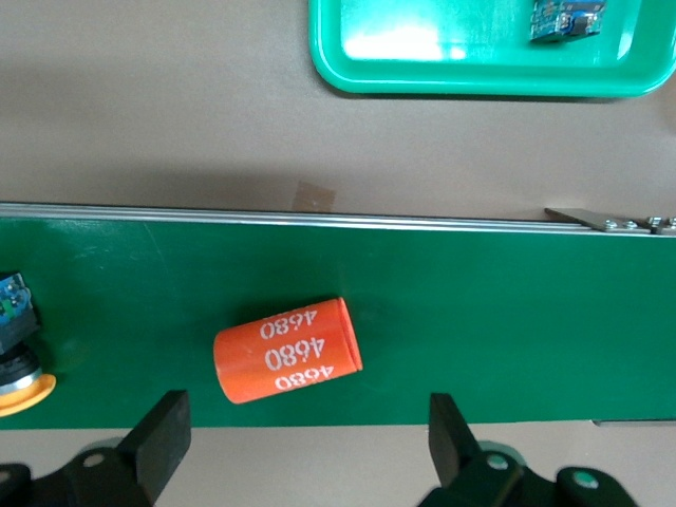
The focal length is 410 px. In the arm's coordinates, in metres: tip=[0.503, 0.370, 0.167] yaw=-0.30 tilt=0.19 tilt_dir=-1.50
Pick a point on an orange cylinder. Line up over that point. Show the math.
Orange cylinder: at (287, 350)
Spot straight below the gripper: (311, 321)
Offset right in the image ~ -0.015 m
Offset up in the image ~ -0.014 m
Image right, in the arm's axes = (cos(yaw), sin(yaw)) = (cos(-0.30), sin(-0.30)) = (0.955, -0.296)
Image up, in the arm's axes = (-sin(yaw), cos(yaw)) = (0.296, 0.955)
Move = offset right * image right + offset up * image up = -0.015 * (0.955, -0.296) + (-0.014) * (0.296, 0.955) = (-0.018, -0.009) m
New position = tip + move = (0.503, 0.370) + (-0.018, -0.009) = (0.485, 0.361) m
Distance to move = sqrt((-0.018)**2 + (-0.009)**2) = 0.02012 m
Lined up already (within 0.02 m)? 0.02012 >= 0.02, so no
